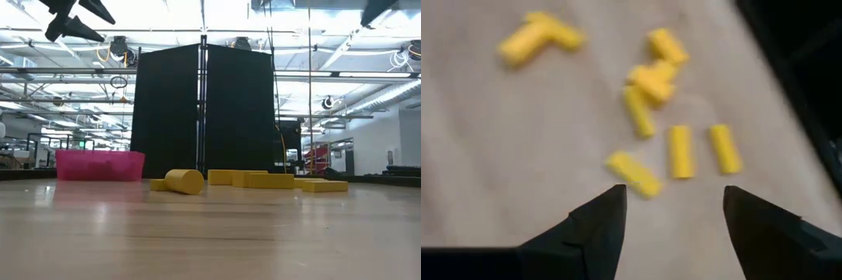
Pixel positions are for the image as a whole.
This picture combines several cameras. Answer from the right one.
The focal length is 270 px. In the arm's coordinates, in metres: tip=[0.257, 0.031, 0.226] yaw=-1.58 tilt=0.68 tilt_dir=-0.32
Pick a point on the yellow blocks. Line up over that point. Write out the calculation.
Yellow blocks: at (680, 150)
Spot straight below the gripper: (615, 215)
Offset right in the picture ≈ 0.088 m
Offset up in the picture ≈ 0.090 m
Picture right, in the arm's axes = (cos(yaw), sin(yaw)) = (cos(-1.58), sin(-1.58)) = (-0.009, -1.000)
Picture up, in the arm's axes = (-sin(yaw), cos(yaw)) = (1.000, -0.009)
Move = offset right × picture right + offset up × picture up = 0.088 × (-0.009, -1.000) + 0.090 × (1.000, -0.009) = (0.089, -0.089) m
Target = tip + move = (0.257, 0.031) + (0.089, -0.089) = (0.346, -0.058) m
Distance to move = √(0.089² + (-0.089)²) = 0.126 m
Already lined up (within 0.02 m)? 0.126 ≥ 0.02, so no
